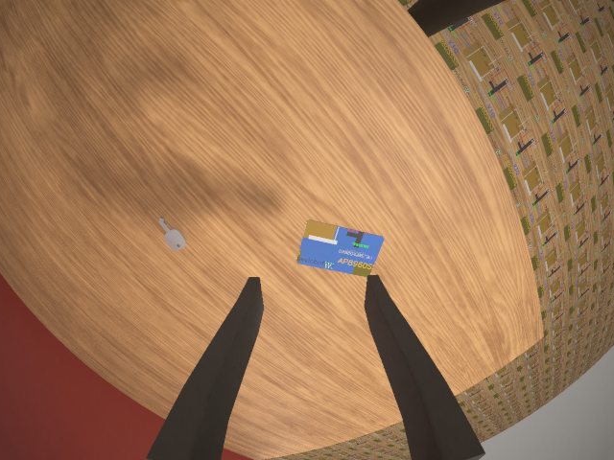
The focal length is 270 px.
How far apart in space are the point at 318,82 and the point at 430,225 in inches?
7.44

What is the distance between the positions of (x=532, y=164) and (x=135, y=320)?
59.13 inches

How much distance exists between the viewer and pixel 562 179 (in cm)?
94.2

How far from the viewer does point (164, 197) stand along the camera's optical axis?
268 mm

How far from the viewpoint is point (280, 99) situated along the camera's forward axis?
0.227 m

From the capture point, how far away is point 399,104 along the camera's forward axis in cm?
22.6

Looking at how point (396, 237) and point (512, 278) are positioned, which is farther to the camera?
point (512, 278)

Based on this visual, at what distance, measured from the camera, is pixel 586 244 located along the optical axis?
1.103 m

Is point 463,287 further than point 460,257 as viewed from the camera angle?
Yes

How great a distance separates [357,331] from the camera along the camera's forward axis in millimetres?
346

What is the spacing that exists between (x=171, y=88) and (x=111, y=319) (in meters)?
0.375

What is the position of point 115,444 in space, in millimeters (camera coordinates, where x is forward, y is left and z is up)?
(364, 433, -483)

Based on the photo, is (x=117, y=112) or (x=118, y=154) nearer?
(x=117, y=112)

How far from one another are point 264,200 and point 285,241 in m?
0.049

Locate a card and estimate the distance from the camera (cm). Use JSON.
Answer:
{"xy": [339, 248], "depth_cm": 29.0}

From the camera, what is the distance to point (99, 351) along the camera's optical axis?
0.404m

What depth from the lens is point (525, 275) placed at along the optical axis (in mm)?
310

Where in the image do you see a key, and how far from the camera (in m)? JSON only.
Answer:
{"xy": [173, 237], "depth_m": 0.284}

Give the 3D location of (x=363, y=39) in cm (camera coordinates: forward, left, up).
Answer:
(20.1, -5.1, 17.3)
